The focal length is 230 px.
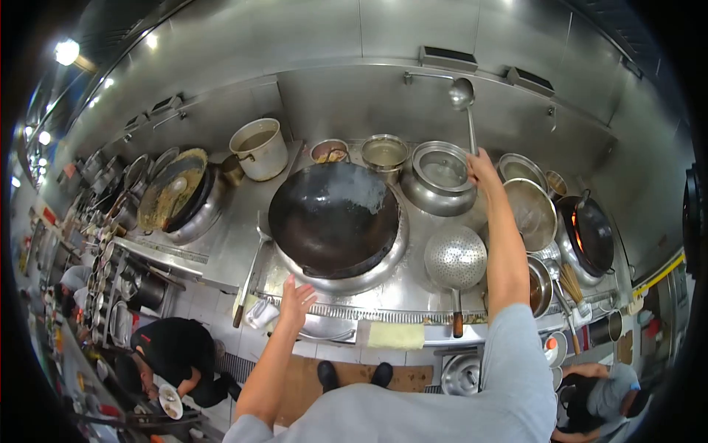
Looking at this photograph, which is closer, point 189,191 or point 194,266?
point 194,266

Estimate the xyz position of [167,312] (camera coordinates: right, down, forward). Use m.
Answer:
(-1.919, 0.916, 1.542)

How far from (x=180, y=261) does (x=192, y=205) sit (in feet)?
0.988

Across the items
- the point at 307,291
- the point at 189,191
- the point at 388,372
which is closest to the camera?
the point at 307,291

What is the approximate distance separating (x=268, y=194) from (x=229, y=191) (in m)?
0.298

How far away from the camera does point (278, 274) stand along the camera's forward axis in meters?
0.906

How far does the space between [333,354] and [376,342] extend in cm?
85.9

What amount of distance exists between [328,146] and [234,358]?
1752 mm

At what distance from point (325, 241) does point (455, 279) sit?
1.689ft

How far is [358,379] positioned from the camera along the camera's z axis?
4.153 ft

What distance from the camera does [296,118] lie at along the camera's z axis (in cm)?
119.3

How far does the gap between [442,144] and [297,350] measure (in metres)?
1.604

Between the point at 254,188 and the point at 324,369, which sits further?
the point at 324,369

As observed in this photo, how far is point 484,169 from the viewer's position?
456mm

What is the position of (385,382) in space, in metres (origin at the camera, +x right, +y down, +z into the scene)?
(0.178, 1.031, 1.182)

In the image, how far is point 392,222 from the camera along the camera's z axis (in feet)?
2.651

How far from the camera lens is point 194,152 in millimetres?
1106

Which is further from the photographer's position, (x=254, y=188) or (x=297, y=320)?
(x=254, y=188)

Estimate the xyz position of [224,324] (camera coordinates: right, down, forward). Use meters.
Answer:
(-1.090, 0.847, 1.493)

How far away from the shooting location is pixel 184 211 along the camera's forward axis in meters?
0.884

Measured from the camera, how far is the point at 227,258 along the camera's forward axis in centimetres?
87.8

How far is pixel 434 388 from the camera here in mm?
1174

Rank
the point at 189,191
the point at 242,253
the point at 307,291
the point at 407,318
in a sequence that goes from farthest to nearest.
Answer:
1. the point at 189,191
2. the point at 242,253
3. the point at 407,318
4. the point at 307,291
